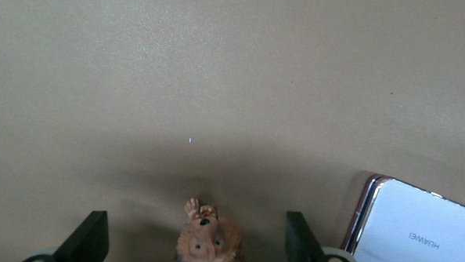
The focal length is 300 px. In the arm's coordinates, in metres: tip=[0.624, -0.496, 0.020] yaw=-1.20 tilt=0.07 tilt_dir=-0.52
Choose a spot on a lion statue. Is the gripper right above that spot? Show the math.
Lion statue: pixel (203, 245)
Where the gripper would land: (197, 218)
Error right in the image: about 0.003 m
Error up in the image: about 0.007 m (as if seen from straight overhead; perspective puts the point's pixel below the landing spot)
Image right, in the arm's axes = (cos(yaw), sin(yaw)) = (cos(-1.20), sin(-1.20)) = (0.362, -0.932)
Image up, in the arm's axes = (-sin(yaw), cos(yaw)) = (0.932, 0.362)
Move = error right * image right + error up * image up = 0.003 * (0.362, -0.932) + 0.007 * (0.932, 0.362) = (0.008, 0.000) m
New position = tip + move = (0.624, -0.496) + (0.008, 0.000) = (0.632, -0.496) m
Distance to move = sqrt(0.008^2 + 0.000^2) = 0.008 m
Lined up (within 0.02 m)? 0.008 < 0.02, so yes
